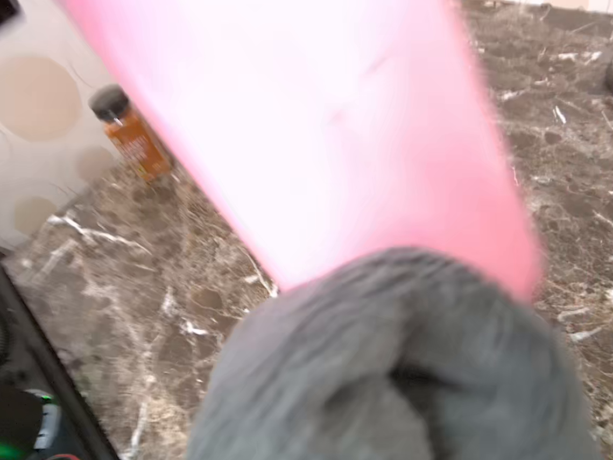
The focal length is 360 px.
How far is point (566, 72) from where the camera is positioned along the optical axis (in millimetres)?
431

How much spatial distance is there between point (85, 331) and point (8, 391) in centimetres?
9.3

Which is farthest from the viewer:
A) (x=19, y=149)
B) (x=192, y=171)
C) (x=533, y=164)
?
(x=19, y=149)

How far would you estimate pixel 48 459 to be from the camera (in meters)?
0.284

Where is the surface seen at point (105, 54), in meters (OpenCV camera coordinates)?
(-0.039, -0.031, 0.072)

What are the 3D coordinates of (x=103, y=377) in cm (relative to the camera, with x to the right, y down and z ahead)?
(-19.6, 13.4, 33.8)

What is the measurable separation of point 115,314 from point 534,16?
2.069ft

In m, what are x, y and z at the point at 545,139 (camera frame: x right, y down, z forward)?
(0.248, -0.086, 0.382)

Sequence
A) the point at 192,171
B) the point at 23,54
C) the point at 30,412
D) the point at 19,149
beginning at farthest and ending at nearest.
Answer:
the point at 19,149 → the point at 23,54 → the point at 30,412 → the point at 192,171

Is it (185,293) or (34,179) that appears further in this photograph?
(34,179)

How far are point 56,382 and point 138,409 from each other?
0.101 m

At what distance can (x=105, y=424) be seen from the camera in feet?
1.021

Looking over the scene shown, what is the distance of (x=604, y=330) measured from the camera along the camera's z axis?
266mm

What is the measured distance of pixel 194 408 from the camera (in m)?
0.301

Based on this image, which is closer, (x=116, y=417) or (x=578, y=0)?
(x=116, y=417)

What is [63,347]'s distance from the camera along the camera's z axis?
370 mm

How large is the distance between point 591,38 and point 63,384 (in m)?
0.693

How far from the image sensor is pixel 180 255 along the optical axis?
15.99 inches

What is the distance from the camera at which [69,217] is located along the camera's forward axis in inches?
19.37

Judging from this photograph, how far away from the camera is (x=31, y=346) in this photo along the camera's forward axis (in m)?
0.377

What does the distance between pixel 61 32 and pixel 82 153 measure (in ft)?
0.494

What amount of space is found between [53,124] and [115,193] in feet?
0.436

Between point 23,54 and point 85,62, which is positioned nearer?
point 23,54
